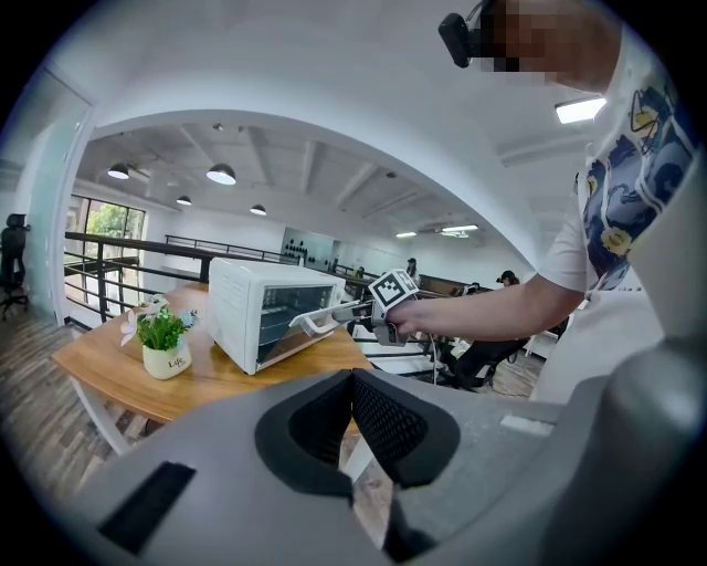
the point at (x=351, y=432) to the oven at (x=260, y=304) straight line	369mm.
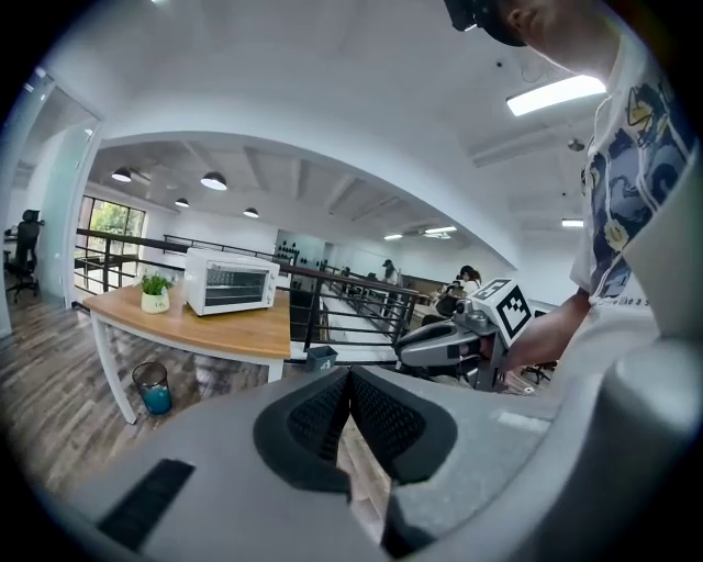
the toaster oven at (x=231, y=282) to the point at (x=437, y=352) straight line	845mm.
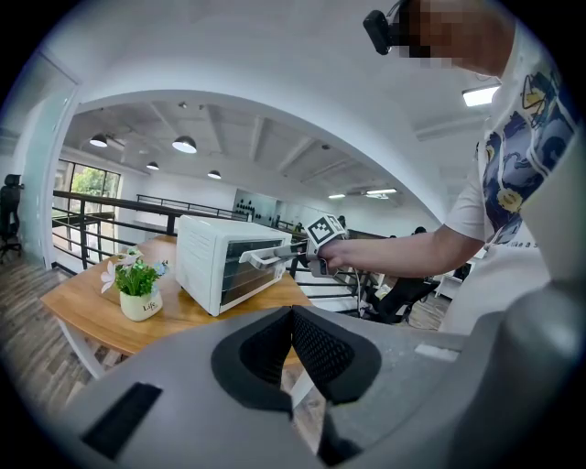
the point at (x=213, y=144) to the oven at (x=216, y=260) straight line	5628mm.
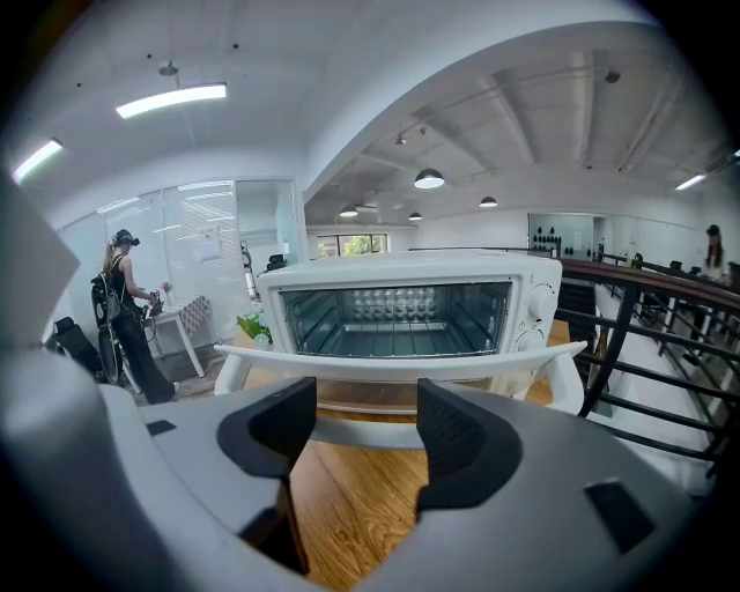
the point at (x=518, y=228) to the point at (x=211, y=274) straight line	7189mm.
